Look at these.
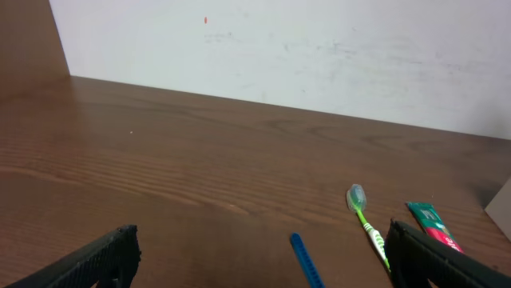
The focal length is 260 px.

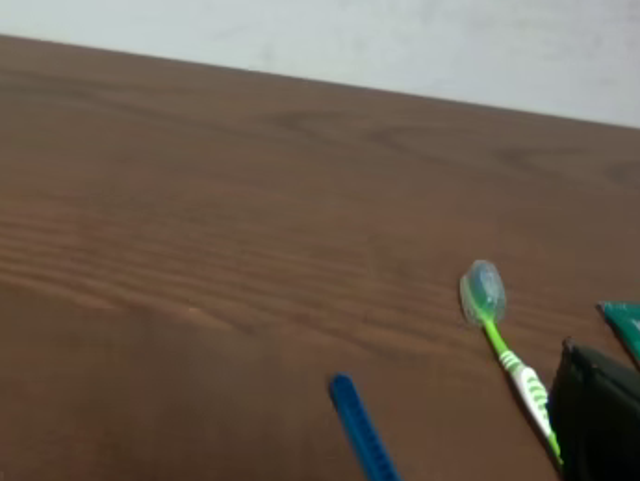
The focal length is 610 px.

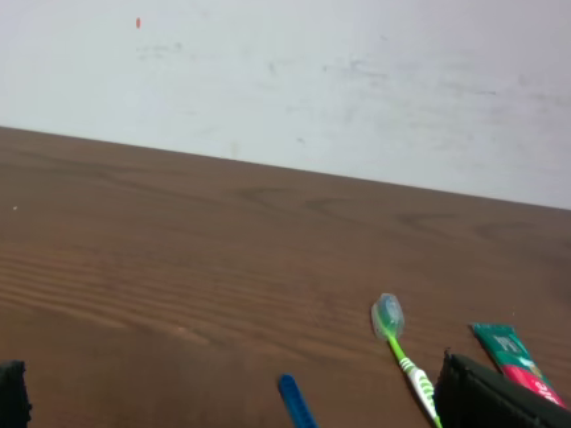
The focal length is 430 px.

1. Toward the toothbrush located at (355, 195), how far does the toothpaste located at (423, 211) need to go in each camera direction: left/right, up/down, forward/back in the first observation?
left: 3.7 inches, up: 0.9 inches, back: 0.1 inches
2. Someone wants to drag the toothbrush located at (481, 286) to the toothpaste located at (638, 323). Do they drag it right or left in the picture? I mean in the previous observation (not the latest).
right
